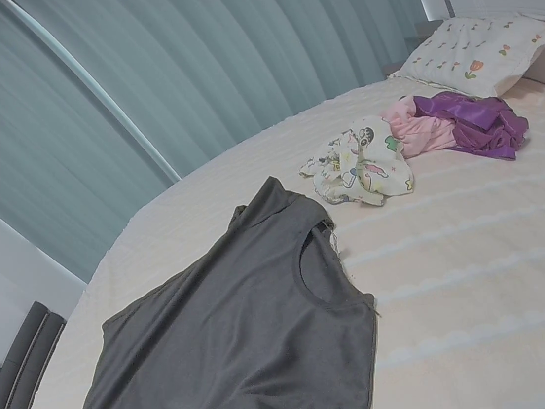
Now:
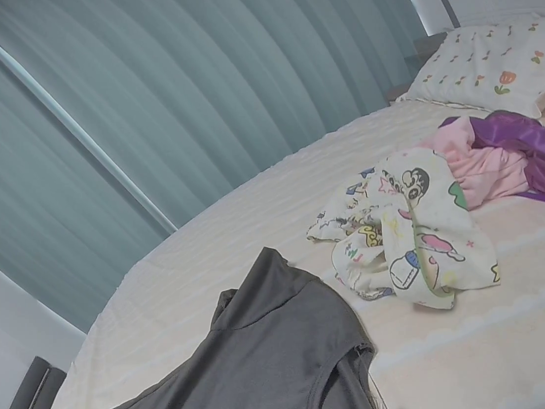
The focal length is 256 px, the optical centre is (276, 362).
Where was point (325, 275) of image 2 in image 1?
[309, 193]
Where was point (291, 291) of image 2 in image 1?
[286, 203]
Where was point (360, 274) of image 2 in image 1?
[329, 187]
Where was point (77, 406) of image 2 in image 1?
[98, 313]
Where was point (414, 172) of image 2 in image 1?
[365, 129]
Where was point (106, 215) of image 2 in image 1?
[113, 163]
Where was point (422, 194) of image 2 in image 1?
[369, 142]
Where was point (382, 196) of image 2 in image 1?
[346, 144]
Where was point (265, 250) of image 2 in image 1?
[269, 178]
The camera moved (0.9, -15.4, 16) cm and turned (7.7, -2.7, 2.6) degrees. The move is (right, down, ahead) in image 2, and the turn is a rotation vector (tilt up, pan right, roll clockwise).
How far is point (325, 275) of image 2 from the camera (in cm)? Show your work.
In image 1: (309, 193)
Lens distortion: too large to triangulate
Depth by eye ≈ 31.9 cm
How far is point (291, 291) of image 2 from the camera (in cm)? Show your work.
In image 1: (286, 203)
Lens distortion: too large to triangulate
Depth by eye ≈ 32.1 cm
